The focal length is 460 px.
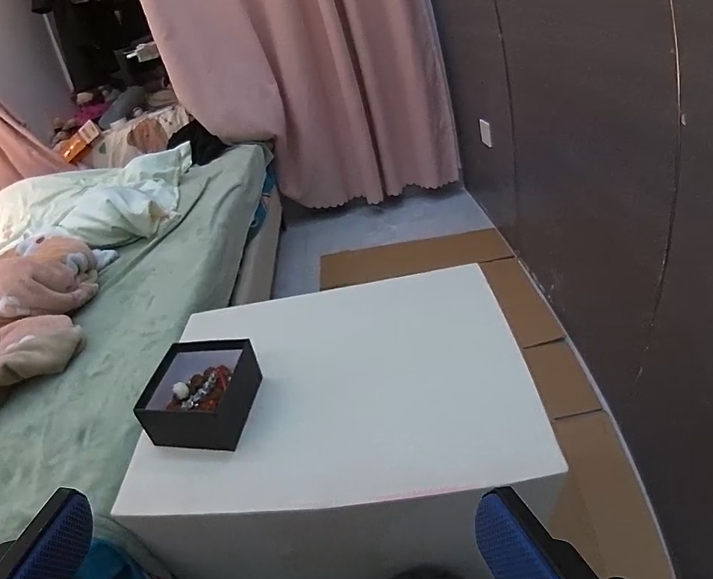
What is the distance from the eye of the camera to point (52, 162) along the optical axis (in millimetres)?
1742

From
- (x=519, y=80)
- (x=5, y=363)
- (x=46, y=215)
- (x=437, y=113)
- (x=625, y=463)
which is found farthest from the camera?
(x=437, y=113)

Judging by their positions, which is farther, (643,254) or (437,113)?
(437,113)

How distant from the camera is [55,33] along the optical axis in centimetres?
212.6

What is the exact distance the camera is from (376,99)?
173.2 cm

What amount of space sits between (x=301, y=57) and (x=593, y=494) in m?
1.689

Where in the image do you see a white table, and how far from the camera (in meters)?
(388, 401), 0.461 meters

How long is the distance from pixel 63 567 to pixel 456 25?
1.797 metres

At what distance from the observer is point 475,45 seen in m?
1.350

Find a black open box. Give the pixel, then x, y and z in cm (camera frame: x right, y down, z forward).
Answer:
(194, 419), at (-15.7, 12.6, 41.6)

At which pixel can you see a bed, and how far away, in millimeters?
(97, 371), 596 millimeters

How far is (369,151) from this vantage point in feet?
6.010

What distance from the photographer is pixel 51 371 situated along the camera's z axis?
0.588 metres

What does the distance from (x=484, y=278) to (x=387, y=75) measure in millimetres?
1377

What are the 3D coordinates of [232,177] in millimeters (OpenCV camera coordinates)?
(-360, -343, 1322)

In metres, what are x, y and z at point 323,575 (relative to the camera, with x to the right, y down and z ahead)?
(-0.027, 0.306, 0.427)

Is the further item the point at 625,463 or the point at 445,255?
the point at 445,255

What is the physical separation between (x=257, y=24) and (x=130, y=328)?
140.7 cm

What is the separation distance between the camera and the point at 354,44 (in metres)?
1.614

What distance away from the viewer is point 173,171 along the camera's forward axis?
1.374 m
